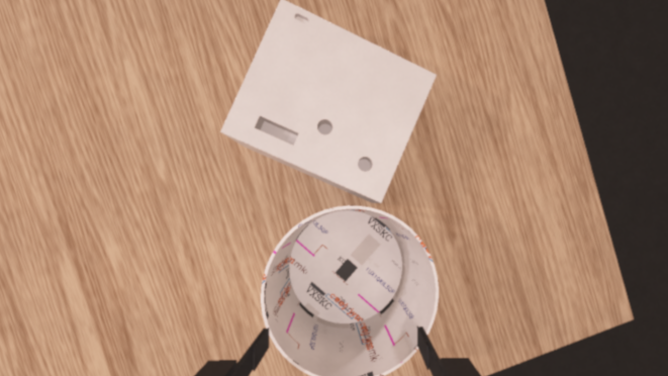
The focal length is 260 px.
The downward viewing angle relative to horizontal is 87 deg.
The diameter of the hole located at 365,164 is 0.5 inches.
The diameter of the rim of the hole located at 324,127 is 0.5 inches.
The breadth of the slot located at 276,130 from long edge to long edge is 0.4 inches.
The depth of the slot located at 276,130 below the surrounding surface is 0.6 inches.
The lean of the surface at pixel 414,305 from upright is 3 deg.
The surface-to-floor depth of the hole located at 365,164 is 0.5 inches.
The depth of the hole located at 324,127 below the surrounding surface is 0.5 inches.
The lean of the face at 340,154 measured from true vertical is 90 deg.
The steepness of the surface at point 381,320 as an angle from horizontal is 85 deg.
